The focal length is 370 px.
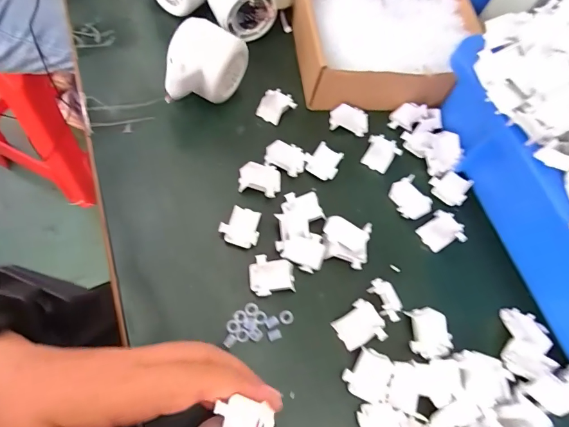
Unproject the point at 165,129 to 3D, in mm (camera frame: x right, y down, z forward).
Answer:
(-108, -76, 322)

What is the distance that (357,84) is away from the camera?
332 mm

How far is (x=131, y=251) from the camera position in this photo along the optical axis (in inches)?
10.54

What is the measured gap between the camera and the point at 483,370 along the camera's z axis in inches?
10.54

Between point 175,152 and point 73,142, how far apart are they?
2.331ft

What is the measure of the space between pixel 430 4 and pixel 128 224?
1.202 ft

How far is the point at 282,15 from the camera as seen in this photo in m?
0.399

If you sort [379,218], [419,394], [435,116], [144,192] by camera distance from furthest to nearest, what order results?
[435,116]
[379,218]
[144,192]
[419,394]

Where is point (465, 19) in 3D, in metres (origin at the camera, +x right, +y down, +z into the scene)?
(0.176, -0.191, 0.381)

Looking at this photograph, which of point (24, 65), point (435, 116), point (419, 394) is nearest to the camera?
point (419, 394)

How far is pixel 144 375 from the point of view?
6.97 inches

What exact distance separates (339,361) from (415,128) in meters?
0.222

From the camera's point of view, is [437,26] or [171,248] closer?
[171,248]

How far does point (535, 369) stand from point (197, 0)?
434mm

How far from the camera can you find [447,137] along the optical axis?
34.5 cm

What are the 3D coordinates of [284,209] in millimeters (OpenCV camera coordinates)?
(-1, -3, 301)

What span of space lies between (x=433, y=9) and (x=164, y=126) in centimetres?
29.6

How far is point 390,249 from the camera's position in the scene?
311mm

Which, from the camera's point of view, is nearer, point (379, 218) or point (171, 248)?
point (171, 248)

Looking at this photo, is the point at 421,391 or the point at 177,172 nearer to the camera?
the point at 421,391

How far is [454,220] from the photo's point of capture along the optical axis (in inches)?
12.63

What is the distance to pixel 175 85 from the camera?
0.950 ft

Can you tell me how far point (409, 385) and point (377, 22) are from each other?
1.124ft
